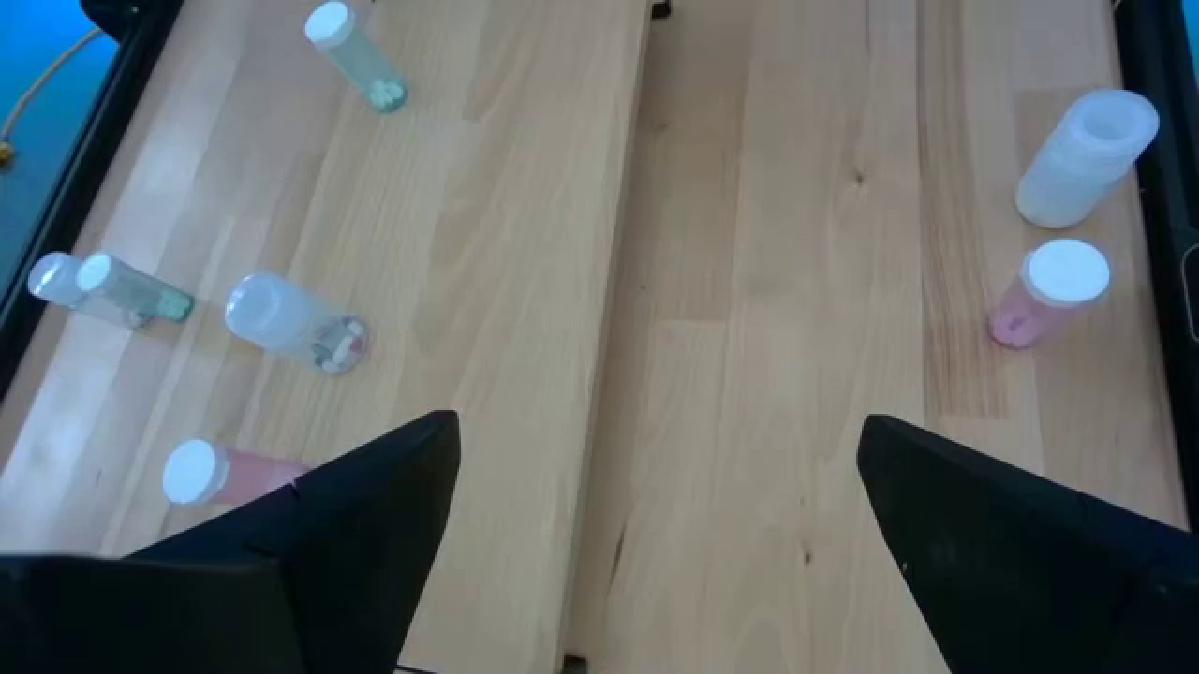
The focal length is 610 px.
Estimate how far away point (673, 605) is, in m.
0.28
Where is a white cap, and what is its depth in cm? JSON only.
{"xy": [197, 465], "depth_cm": 25.1}
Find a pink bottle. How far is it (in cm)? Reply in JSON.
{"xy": [1063, 279], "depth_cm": 23.0}
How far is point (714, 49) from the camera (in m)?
0.39
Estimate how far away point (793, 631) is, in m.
0.27
